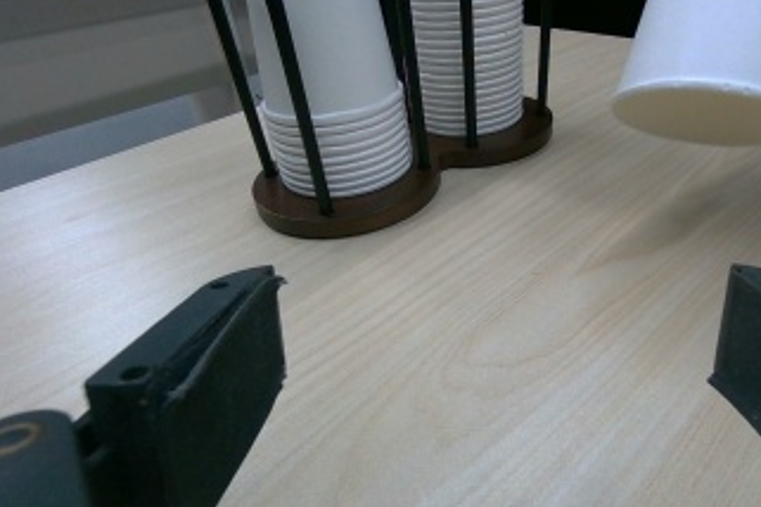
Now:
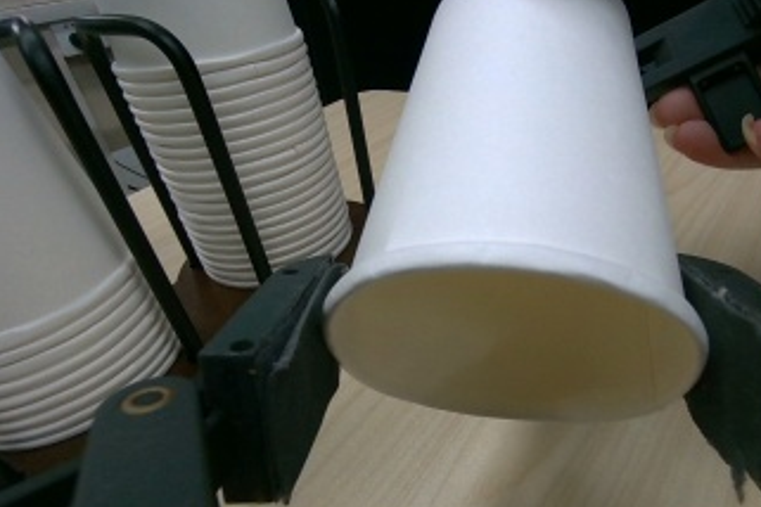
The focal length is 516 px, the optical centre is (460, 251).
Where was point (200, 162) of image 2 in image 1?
[447, 33]
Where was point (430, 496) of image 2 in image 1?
[590, 251]
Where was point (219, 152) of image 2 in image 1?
[469, 22]
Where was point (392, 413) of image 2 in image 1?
[561, 213]
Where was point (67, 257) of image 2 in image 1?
[380, 73]
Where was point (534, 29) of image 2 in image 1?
out of view
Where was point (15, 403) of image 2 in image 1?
[338, 161]
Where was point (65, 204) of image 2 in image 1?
[383, 40]
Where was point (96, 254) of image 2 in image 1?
[391, 77]
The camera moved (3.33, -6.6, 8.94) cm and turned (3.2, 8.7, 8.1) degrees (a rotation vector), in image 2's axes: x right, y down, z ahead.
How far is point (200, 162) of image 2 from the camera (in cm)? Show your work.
In image 1: (447, 33)
Lens distortion: small
With the camera's turn undone = (447, 33) rotated by (-3.2, -8.7, -8.1) degrees = (340, 72)
Shift in x = 340 − 200 = 140 px
Pixels from centre = 340 − 460 = -120 px
Depth = (focal length × move right − pixels from centre × move ahead) ÷ shift = (516 × 3.33 − (-120) × 8.94) ÷ 140 = (1718.28 − (-1072.8)) ÷ 140 = 2791.08 ÷ 140 = 19.9 cm
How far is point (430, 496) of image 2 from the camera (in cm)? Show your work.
In image 1: (590, 251)
Lens distortion: small
With the camera's turn undone = (590, 251) rotated by (-3.2, -8.7, -8.1) degrees = (510, 267)
Shift in y = 267 − 496 = -229 px
Pixels from centre = 267 − 251 = 16 px
Depth = (focal length × move down − pixels from centre × move ahead) ÷ shift = (516 × (-6.6) − 16 × 8.94) ÷ (-229) = (-3405.6 − 143.04) ÷ (-229) = -3548.64 ÷ (-229) = 15.5 cm
